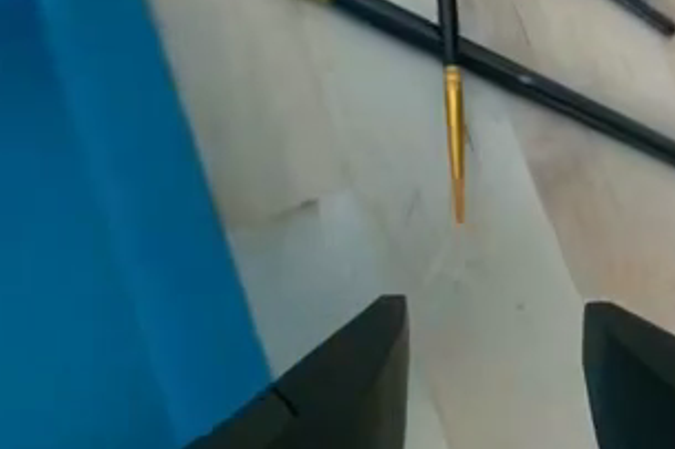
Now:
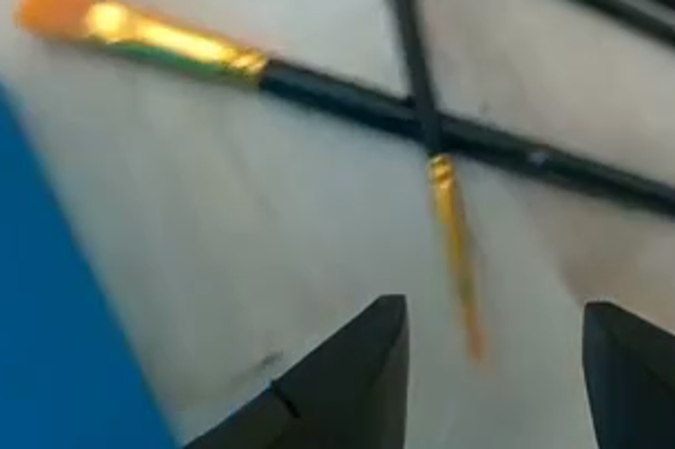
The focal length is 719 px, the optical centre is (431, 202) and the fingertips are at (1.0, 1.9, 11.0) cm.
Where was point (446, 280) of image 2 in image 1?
[446, 161]
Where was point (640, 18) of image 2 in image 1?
out of view
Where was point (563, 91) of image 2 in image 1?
[553, 36]
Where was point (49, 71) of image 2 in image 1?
out of view
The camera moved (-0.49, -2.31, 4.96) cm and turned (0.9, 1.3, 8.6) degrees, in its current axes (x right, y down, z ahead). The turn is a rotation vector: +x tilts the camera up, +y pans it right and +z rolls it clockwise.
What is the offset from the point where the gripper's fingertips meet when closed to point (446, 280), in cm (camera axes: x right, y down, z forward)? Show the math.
Same point in image 1: (446, 161)
Lens distortion: small
With the camera's turn undone = (446, 161) rotated by (-0.9, -1.3, -8.6) degrees = (424, 172)
Parallax in y = 172 - 280 = -108 px
Pixels from centre = 172 - 202 = -30 px
Depth = (focal length · move down - pixels from centre · move ahead) / parallax = (719 · (-2.31) - (-30) · 4.96) / (-108) = (-1660.89 - (-148.8)) / (-108) = -1512.09 / (-108) = 14.0 cm
Right of the camera = (x - centre x) · depth / focal length = (446 - 431) · 14.0 / 719 = 0.3 cm
Down from the camera = (y - centre y) · depth / focal length = (280 - 202) · 14.0 / 719 = 1.5 cm
From the fingertips = (right, down, depth) - fingertips = (0.3, 1.5, 14.0) - (1.0, 1.9, 11.0) = (-0.7, -0.4, 3.0) cm
Would closing now pinch that exact spot? no
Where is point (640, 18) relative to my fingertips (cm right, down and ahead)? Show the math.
Same point in image 1: out of view, so can't triangulate
Estimated depth ≈ 13.8 cm
Right of the camera = (x - centre x) · depth / focal length = (640 - 431) · 13.8 / 719 = 4.0 cm
Down from the camera = (y - centre y) · depth / focal length = (18 - 202) · 13.8 / 719 = -3.5 cm
From the fingertips = (right, down, depth) - fingertips = (4.0, -3.5, 13.8) - (1.0, 1.9, 11.0) = (3.0, -5.4, 2.8) cm
Would closing now pinch that exact spot? no
